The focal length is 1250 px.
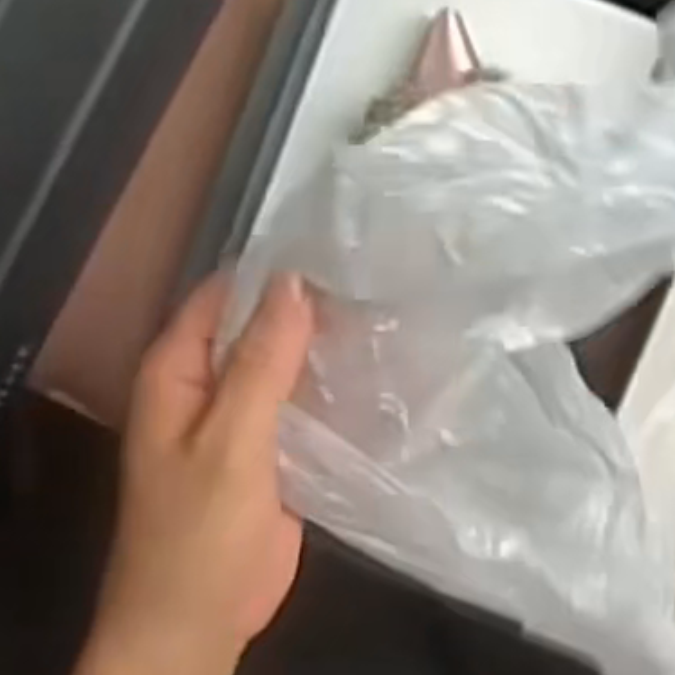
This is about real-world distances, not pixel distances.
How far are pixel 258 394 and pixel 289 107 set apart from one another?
0.312 m

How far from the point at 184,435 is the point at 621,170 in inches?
5.75

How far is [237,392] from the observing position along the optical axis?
0.367 m

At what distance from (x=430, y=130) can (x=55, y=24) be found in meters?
0.215

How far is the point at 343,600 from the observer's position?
2.263 ft

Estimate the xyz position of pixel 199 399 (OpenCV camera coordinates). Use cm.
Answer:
(-4.1, 1.9, 37.9)

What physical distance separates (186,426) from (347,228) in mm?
77

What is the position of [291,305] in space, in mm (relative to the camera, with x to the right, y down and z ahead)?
(-13, -9, 375)

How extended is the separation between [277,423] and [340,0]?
0.326 metres

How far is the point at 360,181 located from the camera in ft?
1.131

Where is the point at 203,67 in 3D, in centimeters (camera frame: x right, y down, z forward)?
(-6.6, -13.2, 65.4)

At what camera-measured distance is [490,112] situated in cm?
35.2

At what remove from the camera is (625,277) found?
360mm

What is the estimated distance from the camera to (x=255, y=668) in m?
0.680

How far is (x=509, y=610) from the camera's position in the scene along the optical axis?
1.336 ft

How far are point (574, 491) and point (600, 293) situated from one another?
13.0cm

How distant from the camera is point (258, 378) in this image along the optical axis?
370mm

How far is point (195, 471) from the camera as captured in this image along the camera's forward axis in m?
0.362
